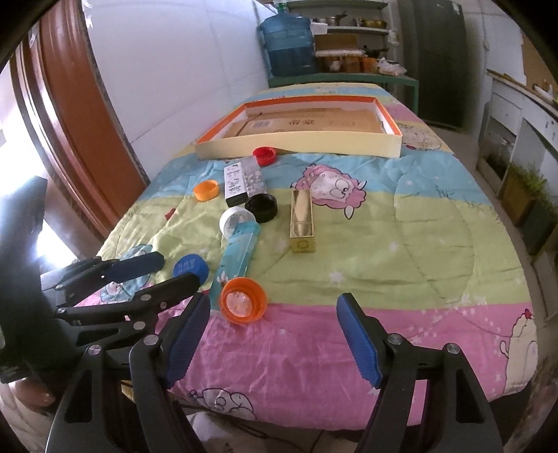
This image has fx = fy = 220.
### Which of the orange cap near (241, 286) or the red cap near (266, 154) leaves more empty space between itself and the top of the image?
The orange cap.

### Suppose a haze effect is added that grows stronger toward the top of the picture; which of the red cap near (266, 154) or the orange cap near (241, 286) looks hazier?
The red cap.

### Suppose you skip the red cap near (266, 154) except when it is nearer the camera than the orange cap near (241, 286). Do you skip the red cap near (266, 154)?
Yes.

